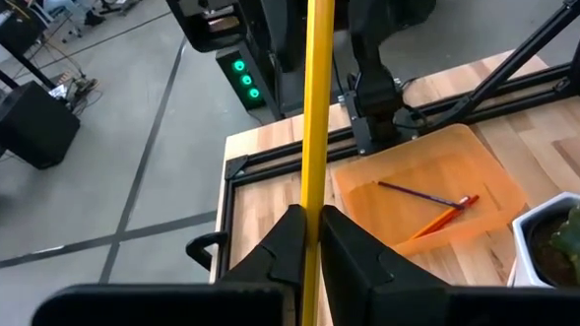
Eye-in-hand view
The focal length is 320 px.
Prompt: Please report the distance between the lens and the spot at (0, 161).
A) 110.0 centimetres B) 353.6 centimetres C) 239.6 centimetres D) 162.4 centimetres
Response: B

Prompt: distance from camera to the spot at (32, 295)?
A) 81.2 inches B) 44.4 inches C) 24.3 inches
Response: A

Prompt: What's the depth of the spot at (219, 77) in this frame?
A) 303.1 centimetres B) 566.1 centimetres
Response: A

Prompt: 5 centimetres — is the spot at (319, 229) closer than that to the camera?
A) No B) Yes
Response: A

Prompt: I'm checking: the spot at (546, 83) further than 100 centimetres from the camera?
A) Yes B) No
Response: B

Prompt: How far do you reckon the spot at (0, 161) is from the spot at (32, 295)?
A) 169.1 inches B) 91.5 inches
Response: B

